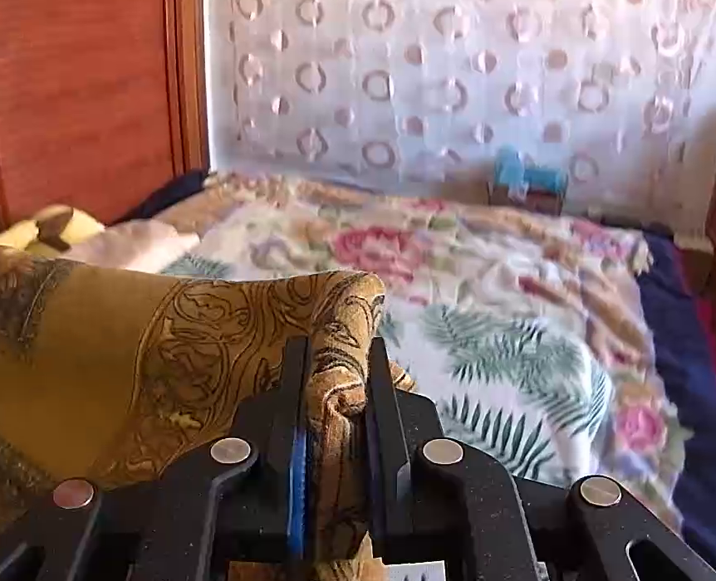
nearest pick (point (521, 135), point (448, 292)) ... Point (448, 292)
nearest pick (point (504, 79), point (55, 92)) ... Point (55, 92)
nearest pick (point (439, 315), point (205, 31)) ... Point (439, 315)
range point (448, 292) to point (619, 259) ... 0.54 metres
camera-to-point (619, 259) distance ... 1.28 metres
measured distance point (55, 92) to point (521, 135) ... 1.77 metres
